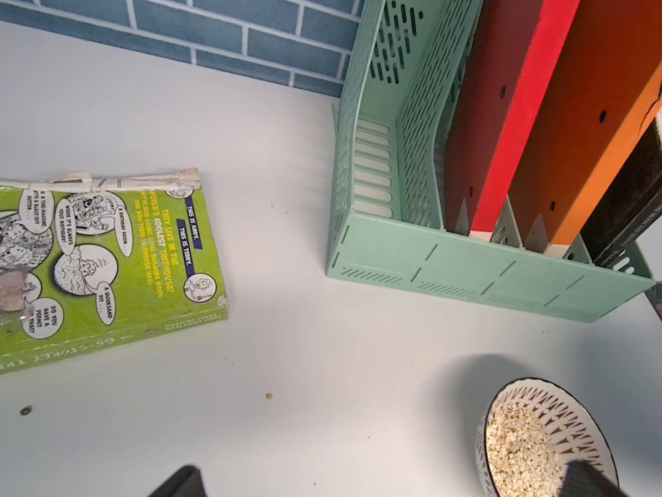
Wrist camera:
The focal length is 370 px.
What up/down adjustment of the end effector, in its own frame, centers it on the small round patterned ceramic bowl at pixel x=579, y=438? Down 16.5 cm
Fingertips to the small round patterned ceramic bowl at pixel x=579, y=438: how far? About 26.7 cm
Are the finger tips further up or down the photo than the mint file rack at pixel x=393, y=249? Down
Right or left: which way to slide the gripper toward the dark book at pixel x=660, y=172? Right
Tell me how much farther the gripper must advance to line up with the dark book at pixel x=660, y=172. About 20.7 cm
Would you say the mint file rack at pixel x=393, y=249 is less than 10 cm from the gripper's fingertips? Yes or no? No
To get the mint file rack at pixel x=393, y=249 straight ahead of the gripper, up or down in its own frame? Down
